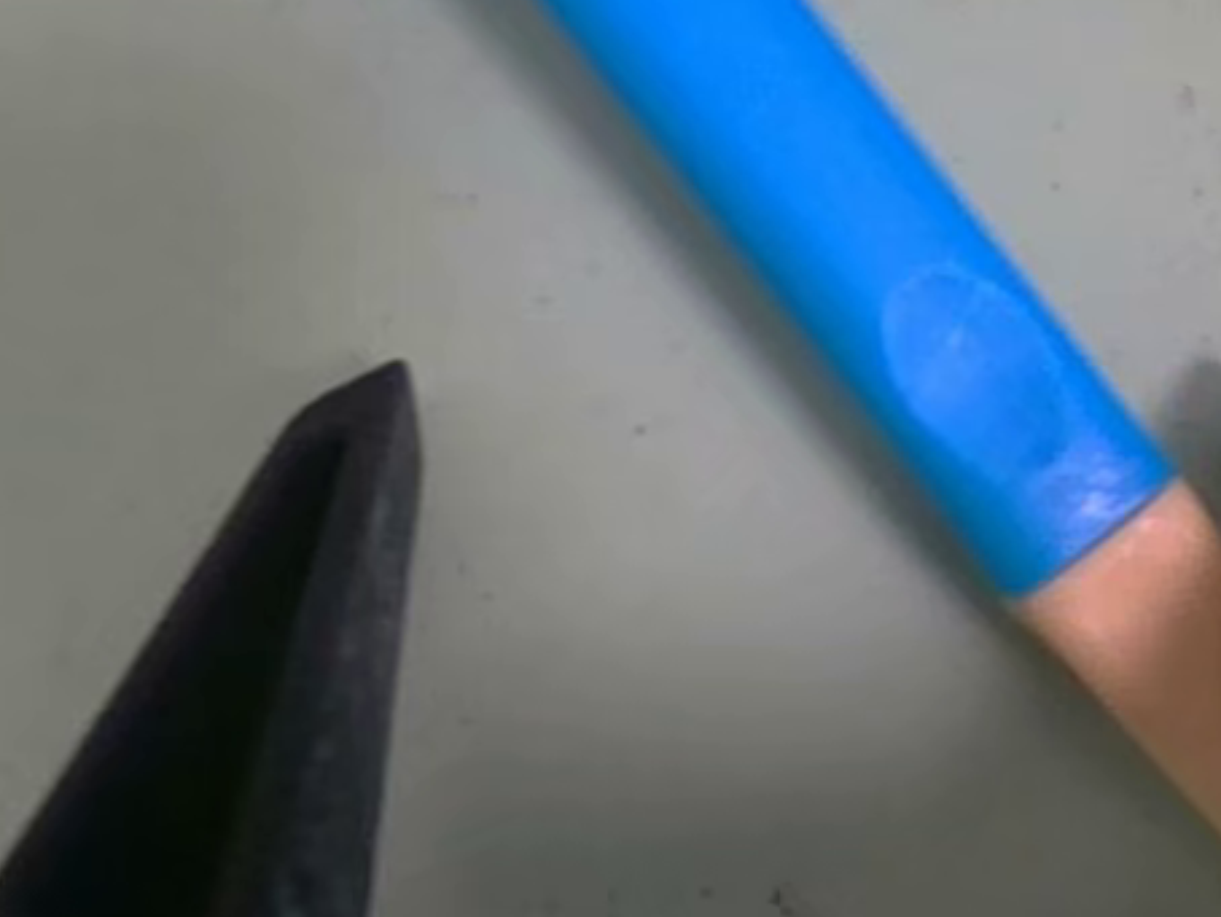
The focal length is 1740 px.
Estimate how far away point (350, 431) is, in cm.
12.1
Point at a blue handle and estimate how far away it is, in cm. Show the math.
Position in the image: (1023, 442)
Endpoints: (667, 153), (827, 29)
Size in the image = sqrt((827 - 667)**2 + (153 - 29)**2) = 202 px
Actual size ~ 1.4 cm
Distance = focal length * actual size / size in the image = 1740 * 1.4 / 202 = 12.1 cm
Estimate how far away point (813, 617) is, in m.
0.129
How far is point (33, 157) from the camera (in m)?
0.135
